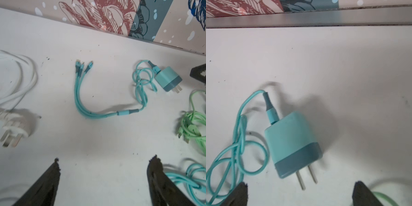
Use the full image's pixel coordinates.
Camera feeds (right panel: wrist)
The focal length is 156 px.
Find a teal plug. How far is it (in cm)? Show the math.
Location: (293, 143)
Edges: (268, 147), (311, 130)
Size in the image = sqrt((311 - 268)**2 + (147 - 130)**2) = 46 px
Physical size ~ 4.3 cm
Depth = focal length * physical size / size in the image = 156 * 4.3 / 46 = 14.6 cm
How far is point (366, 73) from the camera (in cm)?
15.9
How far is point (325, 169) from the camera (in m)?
0.15
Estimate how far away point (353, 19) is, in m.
0.20
